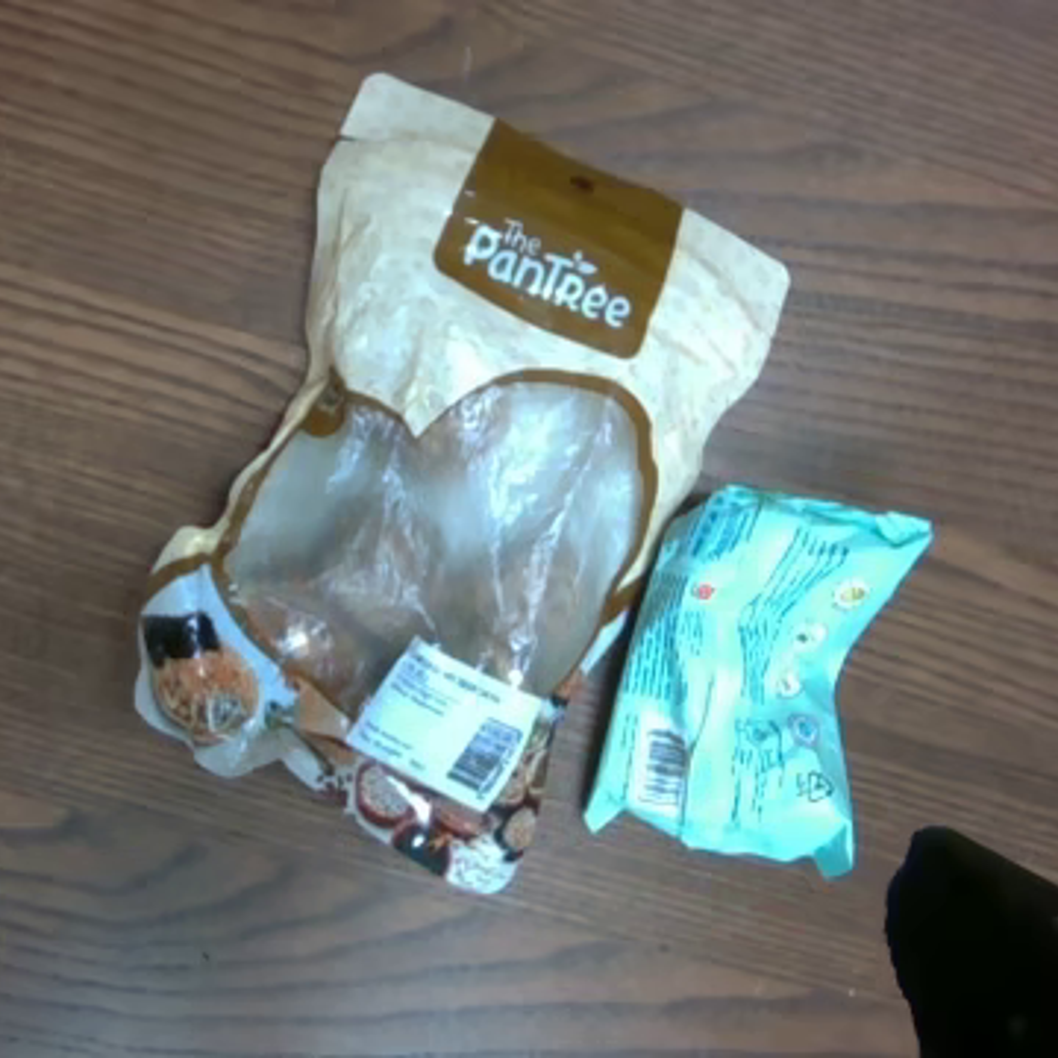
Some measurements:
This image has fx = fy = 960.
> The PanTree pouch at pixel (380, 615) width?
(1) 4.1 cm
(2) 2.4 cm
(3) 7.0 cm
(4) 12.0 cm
4
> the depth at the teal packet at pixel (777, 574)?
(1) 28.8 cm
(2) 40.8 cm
1
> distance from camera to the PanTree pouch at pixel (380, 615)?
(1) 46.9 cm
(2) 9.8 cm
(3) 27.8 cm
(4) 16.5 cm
3
